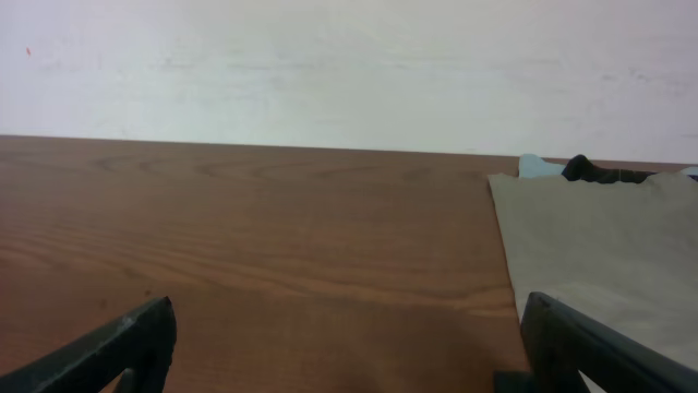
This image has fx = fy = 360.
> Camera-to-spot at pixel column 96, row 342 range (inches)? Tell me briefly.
Somewhere near 2.7 inches.
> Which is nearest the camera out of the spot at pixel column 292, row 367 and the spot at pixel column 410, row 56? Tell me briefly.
the spot at pixel column 292, row 367
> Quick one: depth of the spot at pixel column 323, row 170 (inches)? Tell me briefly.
About 21.7 inches.
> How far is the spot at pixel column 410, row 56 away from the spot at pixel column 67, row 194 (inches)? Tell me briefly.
The distance is about 21.5 inches.
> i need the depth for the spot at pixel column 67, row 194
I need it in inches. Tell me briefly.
I'd estimate 20.1 inches.
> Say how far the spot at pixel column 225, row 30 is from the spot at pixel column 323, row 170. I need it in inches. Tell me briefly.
About 10.8 inches, straight-line.
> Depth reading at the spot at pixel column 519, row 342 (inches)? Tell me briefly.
Maybe 11.0 inches.
